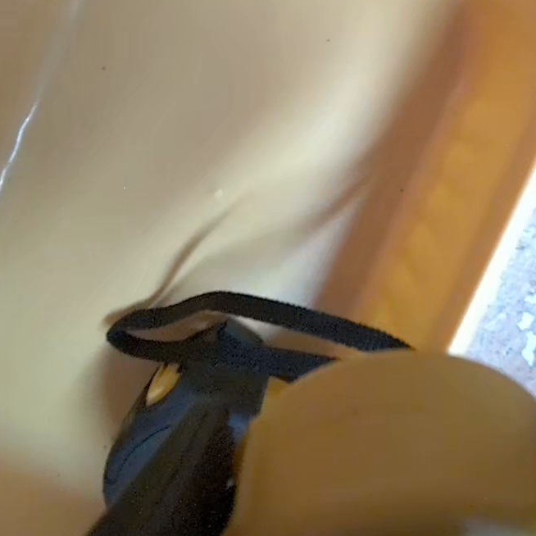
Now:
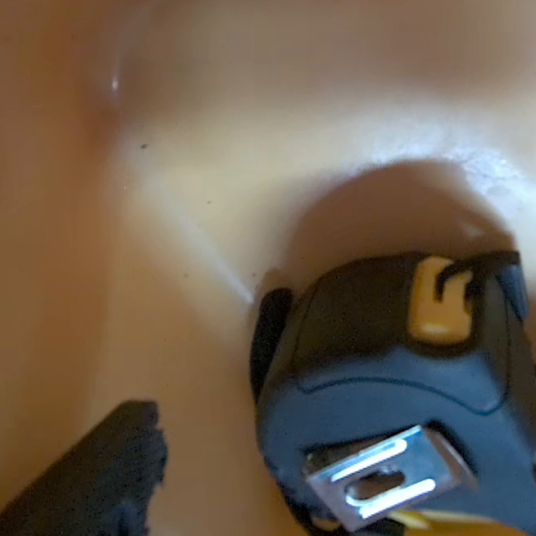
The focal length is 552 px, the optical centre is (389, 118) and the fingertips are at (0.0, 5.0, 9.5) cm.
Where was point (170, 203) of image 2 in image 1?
[24, 439]
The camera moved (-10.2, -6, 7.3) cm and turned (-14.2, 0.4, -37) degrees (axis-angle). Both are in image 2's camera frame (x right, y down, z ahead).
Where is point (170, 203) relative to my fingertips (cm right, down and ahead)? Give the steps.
Match in image 1: (24, 439)
Lens distortion: small
With the camera's turn undone = (24, 439) rotated by (14.2, -0.4, 37) degrees = (-35, 25)
Disparity in x = -35 - 170 = -205 px
Pixels from centre = -35 - 389 = -424 px
Depth = (focal length * move right - pixels from centre * move ahead) / disparity = (552 * (-10.2) - (-424) * 7.3) / (-205) = (-5630.4 - (-3095.2)) / (-205) = -2535.2 / (-205) = 12.4 cm
Right of the camera = (x - centre x) * depth / focal length = (170 - 389) * 12.4 / 552 = -4.9 cm
Down from the camera = (y - centre y) * depth / focal length = (203 - 118) * 12.4 / 552 = 1.9 cm
Offset = (right, down, depth) - fingertips = (-4.9, 1.9, 12.4) - (0.0, 5.0, 9.5) = (-4.9, -3.1, 2.9) cm
Would the fingertips close on that exact spot? no
